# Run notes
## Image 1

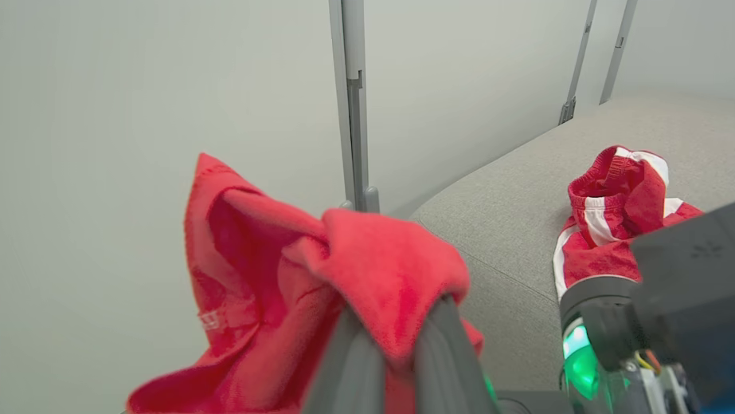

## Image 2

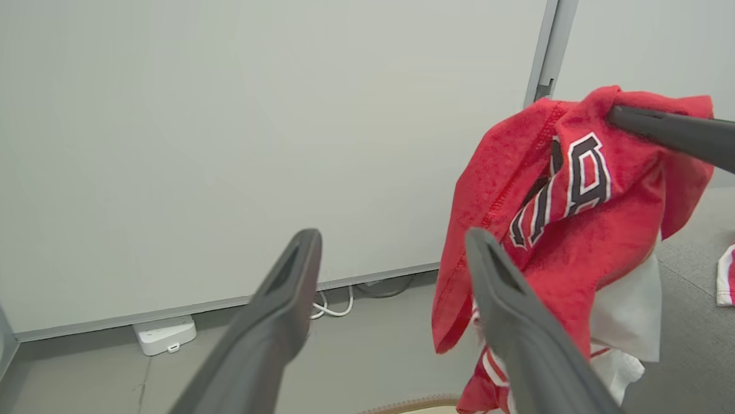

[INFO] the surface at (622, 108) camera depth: 8.0 inches
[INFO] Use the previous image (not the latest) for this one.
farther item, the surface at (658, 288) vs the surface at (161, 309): the surface at (161, 309)
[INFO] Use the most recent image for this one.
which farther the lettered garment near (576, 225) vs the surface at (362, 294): the surface at (362, 294)
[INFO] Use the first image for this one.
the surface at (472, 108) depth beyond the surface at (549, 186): 17.1 inches
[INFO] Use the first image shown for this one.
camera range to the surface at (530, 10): 41.7 inches
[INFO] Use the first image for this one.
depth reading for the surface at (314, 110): 27.8 inches
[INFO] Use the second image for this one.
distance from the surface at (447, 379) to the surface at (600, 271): 23.3 inches
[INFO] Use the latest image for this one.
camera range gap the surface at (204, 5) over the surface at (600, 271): 14.1 inches
